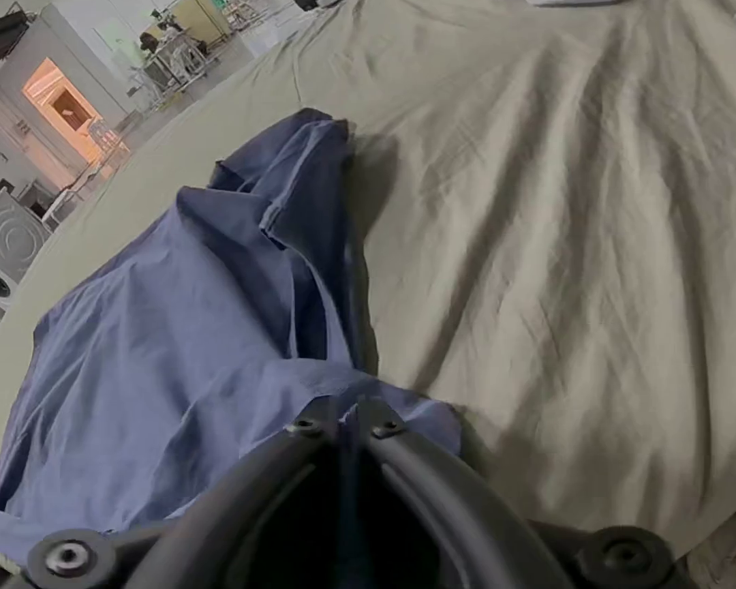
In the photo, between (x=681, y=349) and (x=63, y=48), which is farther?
(x=63, y=48)

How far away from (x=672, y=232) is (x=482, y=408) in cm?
12.8

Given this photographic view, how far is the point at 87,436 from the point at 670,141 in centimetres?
50.0

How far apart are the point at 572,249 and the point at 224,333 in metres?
0.22

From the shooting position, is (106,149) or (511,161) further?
(106,149)

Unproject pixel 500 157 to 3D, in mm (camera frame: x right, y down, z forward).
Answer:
(90, -90, 239)

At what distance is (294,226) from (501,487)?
0.20m

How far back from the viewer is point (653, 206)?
16.6 cm

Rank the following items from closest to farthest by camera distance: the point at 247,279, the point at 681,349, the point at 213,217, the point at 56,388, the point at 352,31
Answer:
1. the point at 681,349
2. the point at 247,279
3. the point at 213,217
4. the point at 56,388
5. the point at 352,31

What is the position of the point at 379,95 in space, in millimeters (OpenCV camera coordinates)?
(14, -209, 371)

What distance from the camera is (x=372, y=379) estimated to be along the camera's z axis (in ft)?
0.58

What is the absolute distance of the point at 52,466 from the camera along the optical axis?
0.923 feet

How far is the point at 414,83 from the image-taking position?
1.150ft

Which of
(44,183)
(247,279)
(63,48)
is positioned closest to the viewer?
(247,279)

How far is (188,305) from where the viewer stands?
0.30m

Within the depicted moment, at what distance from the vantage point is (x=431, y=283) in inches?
8.48

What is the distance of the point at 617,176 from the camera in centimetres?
18.6

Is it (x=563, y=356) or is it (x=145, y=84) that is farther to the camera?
(x=145, y=84)

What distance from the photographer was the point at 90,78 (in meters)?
4.97

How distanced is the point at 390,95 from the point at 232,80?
0.69 meters

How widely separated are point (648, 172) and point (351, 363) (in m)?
0.20

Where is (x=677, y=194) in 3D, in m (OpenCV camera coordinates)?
(0.167, -0.046, 0.160)

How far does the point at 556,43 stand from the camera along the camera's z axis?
0.28 meters
